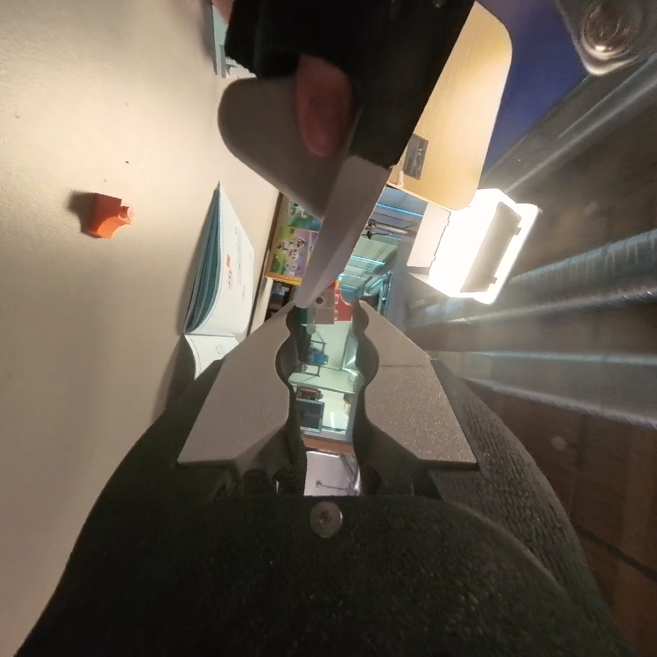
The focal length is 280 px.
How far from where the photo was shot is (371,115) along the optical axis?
0.078 meters

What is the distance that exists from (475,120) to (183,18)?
578 mm

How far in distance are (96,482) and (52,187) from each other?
0.481 feet

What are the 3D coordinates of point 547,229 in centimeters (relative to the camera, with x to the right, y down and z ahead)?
(233.4, -105.3, 294.0)

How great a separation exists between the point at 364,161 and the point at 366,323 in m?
0.057

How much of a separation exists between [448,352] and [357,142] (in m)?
3.993

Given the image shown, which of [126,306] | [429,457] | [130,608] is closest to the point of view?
[130,608]

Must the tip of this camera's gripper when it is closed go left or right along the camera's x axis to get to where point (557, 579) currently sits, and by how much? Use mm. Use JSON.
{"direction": "right", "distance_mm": 38}

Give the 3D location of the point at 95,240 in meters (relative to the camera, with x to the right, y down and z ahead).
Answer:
(-0.097, -0.037, 0.114)

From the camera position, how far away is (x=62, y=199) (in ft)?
0.316

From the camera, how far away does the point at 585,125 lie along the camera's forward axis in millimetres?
2231

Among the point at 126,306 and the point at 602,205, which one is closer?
the point at 126,306

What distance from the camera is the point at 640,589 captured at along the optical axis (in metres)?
1.714

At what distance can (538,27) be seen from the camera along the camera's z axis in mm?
1118

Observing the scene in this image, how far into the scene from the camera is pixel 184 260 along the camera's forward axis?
0.196 m

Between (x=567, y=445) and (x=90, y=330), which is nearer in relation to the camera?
(x=90, y=330)

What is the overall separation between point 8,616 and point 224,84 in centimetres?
31.1

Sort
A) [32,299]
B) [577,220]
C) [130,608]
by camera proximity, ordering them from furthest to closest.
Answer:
[577,220] → [32,299] → [130,608]

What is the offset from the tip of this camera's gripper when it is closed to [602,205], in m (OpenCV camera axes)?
(2.433, -1.077, 2.298)

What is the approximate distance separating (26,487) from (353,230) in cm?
15.9

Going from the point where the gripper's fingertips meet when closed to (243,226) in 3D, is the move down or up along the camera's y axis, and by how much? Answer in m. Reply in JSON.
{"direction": "up", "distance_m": 0.106}

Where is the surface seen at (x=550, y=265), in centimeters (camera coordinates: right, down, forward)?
(186.9, -53.4, 231.7)

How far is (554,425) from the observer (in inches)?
101.25

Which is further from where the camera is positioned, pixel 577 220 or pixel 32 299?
pixel 577 220

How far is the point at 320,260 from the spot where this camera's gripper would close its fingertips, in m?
0.047

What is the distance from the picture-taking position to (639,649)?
1662mm

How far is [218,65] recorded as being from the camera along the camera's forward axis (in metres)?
0.180
